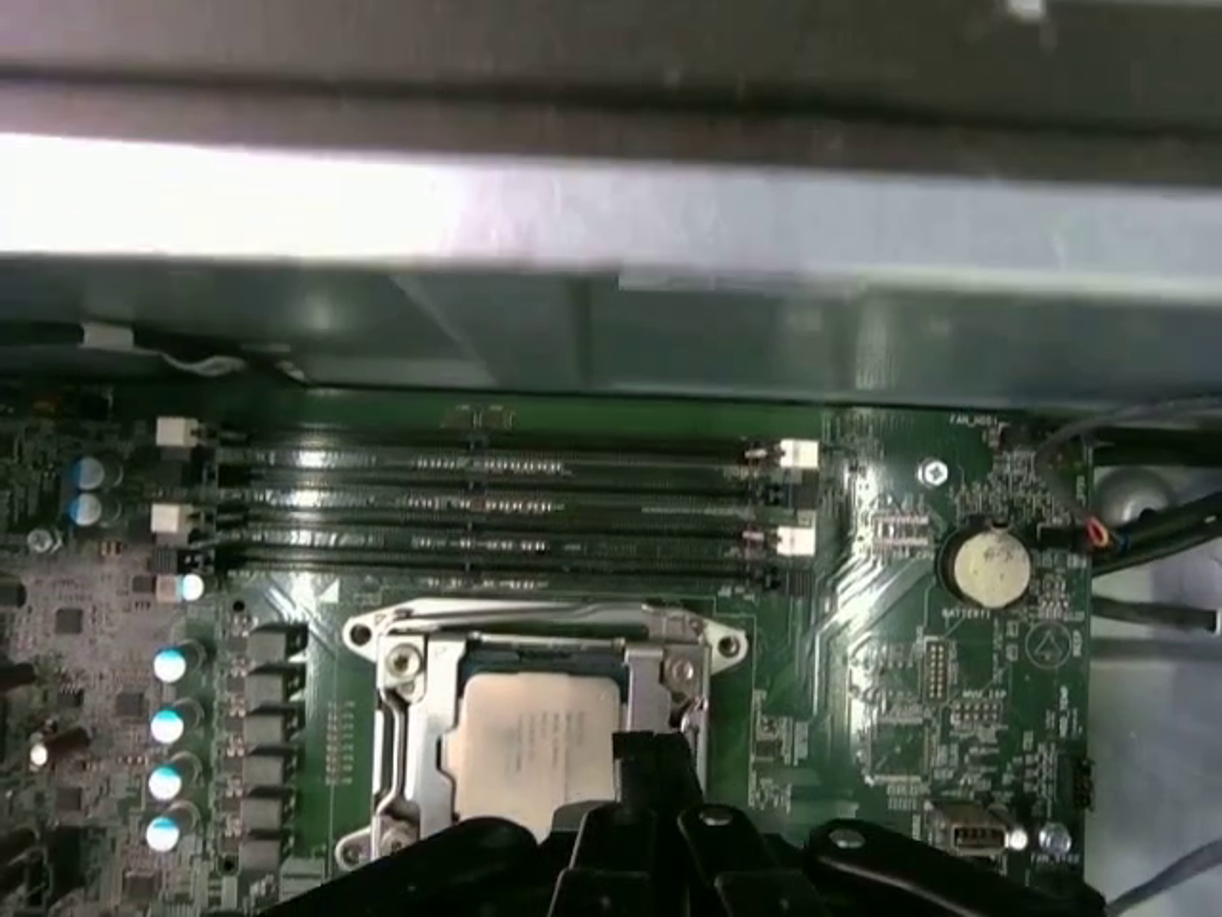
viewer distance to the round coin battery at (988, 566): 19.2 cm
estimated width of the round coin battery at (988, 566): 2.3 cm
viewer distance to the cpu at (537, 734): 18.6 cm
